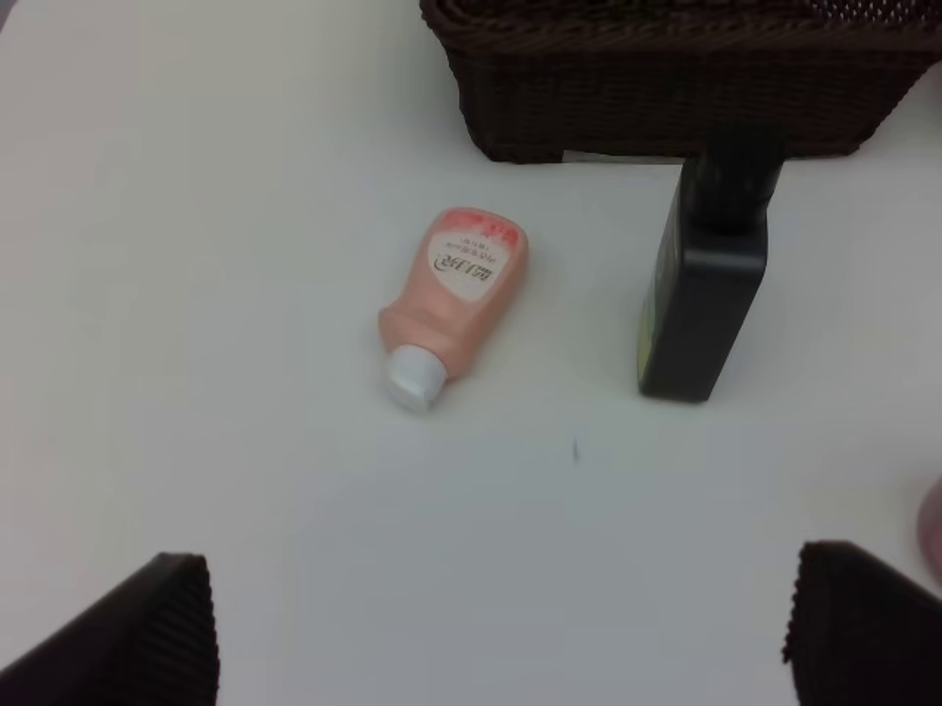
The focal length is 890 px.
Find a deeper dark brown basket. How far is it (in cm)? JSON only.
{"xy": [676, 102], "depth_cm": 48.7}
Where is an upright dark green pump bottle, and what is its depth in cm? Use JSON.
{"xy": [704, 296], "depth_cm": 36.0}
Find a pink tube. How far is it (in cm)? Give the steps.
Position in the image: (455, 302)
Endpoints: (405, 283), (491, 334)
Apparent span = √((491 − 405)² + (334 − 283)²) = 100 px
Real span ≈ 4.9 cm
Depth = focal length × real span / apparent span = 890 × 4.9 / 100 = 43.6 cm
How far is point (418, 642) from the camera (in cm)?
36.4
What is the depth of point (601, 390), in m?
0.437
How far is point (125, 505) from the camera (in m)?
0.394
